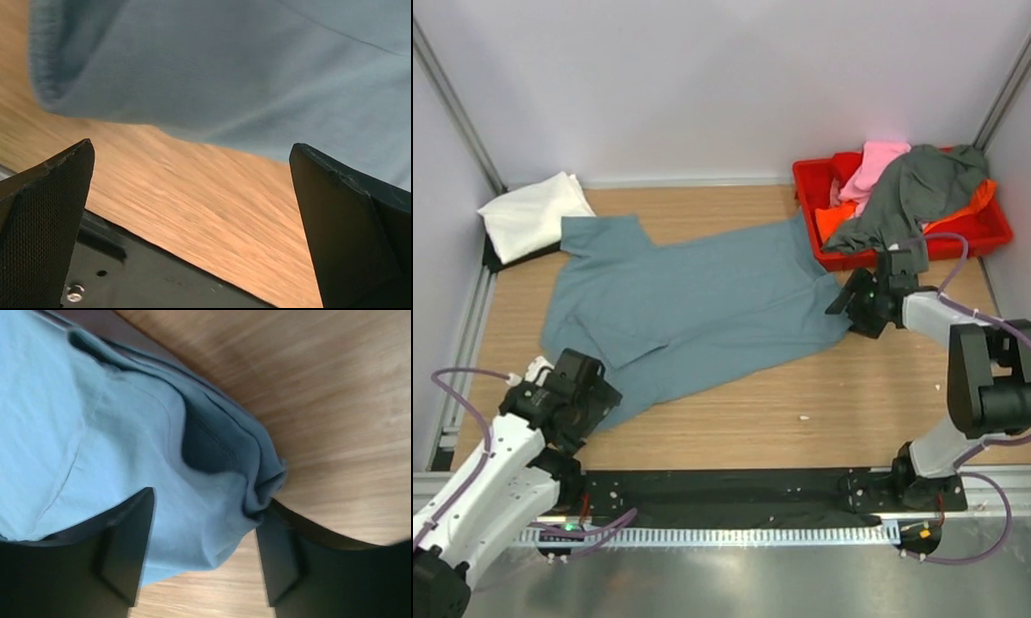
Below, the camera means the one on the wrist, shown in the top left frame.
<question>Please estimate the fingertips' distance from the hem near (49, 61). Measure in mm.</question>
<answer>72 millimeters</answer>
